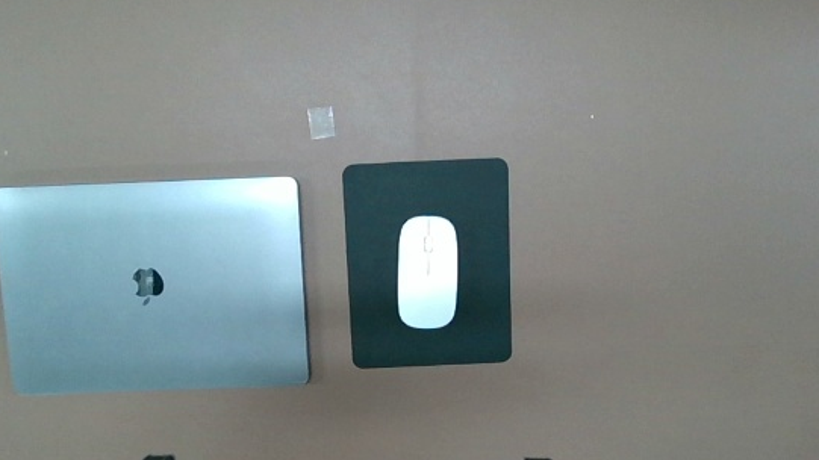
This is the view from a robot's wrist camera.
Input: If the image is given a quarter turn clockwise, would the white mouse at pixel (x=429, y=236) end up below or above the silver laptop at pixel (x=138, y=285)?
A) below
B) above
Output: A) below
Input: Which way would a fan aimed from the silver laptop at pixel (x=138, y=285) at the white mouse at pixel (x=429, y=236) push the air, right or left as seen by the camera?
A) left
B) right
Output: B) right
